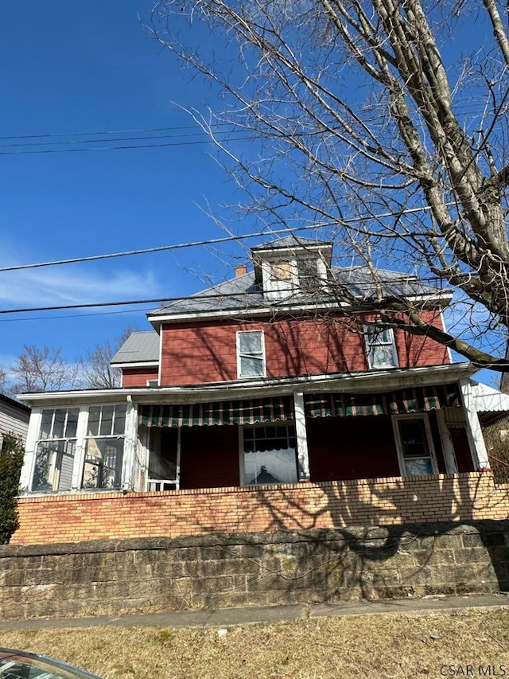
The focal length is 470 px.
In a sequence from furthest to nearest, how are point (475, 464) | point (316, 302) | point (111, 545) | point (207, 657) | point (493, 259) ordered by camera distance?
1. point (475, 464)
2. point (316, 302)
3. point (111, 545)
4. point (493, 259)
5. point (207, 657)

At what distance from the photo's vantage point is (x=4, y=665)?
249 centimetres

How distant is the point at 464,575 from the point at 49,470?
887 cm

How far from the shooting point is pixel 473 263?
6391 millimetres

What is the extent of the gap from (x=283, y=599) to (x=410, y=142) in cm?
672

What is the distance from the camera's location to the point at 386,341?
13.5 m

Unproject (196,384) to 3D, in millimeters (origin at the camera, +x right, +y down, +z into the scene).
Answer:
(-1366, 1074, 11133)

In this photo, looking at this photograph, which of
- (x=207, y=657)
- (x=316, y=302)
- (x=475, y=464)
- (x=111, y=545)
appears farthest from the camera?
(x=475, y=464)

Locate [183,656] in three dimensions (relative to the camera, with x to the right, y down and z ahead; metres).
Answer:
(-0.74, 3.29, 4.88)

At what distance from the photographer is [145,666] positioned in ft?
15.4

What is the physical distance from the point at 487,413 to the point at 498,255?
25.3 ft

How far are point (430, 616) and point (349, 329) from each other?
4.23 metres

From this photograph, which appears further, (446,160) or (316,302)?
(316,302)

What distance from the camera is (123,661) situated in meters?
4.84

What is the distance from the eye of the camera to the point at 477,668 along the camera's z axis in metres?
4.15

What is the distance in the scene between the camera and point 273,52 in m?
6.93

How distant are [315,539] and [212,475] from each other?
617 centimetres

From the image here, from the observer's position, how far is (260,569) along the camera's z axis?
663cm

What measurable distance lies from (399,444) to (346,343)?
3160 mm

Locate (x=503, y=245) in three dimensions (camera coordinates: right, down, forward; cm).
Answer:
(322, -121, 608)

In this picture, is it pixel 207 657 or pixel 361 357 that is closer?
pixel 207 657

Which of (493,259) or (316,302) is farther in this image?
(316,302)

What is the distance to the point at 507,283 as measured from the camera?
19.1 ft
